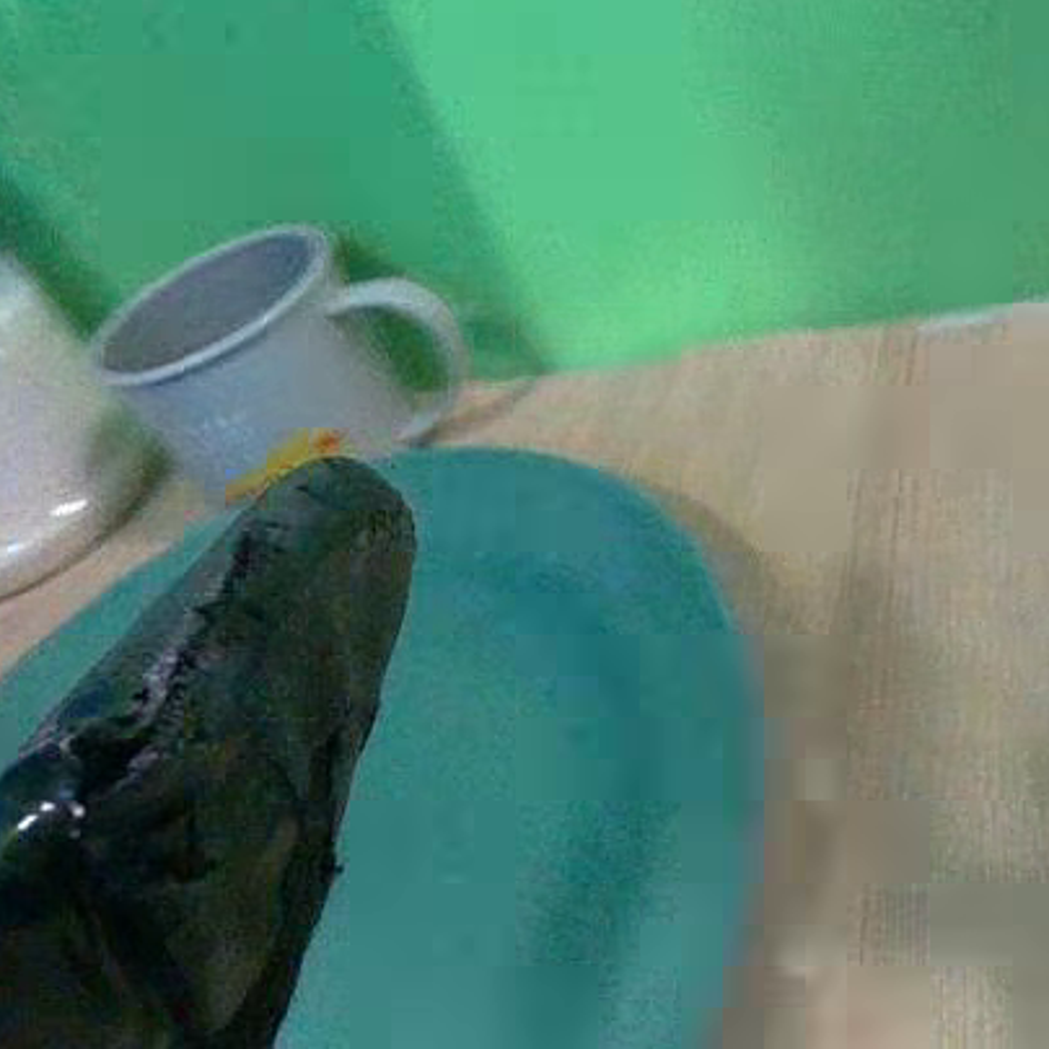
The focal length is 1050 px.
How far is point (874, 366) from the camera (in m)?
0.336
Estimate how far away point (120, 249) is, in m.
0.409
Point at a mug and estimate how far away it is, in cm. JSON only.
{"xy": [242, 350], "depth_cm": 31.8}
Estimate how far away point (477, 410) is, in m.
0.388
